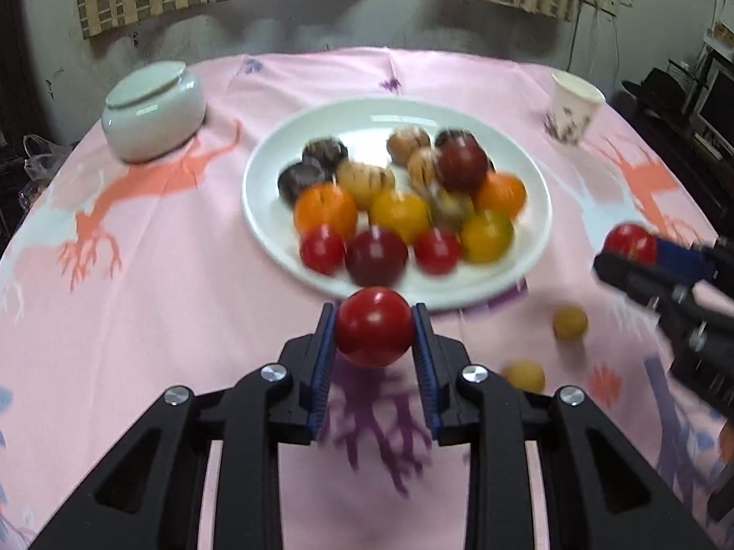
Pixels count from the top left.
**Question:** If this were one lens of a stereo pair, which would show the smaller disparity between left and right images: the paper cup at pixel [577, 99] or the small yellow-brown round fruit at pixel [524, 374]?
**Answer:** the paper cup

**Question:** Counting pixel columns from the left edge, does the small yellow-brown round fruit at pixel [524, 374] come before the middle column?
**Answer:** no

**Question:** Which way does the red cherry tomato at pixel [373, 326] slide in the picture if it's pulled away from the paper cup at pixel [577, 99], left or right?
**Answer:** left

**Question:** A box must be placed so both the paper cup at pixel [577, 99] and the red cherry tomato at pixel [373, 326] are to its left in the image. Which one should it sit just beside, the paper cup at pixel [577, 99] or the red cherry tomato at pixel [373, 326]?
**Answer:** the paper cup

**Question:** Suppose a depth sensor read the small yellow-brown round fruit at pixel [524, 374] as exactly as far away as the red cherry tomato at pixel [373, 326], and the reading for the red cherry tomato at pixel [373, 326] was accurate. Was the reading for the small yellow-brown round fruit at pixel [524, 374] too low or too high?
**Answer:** too low

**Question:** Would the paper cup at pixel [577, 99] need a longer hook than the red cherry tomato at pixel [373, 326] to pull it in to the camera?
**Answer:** yes

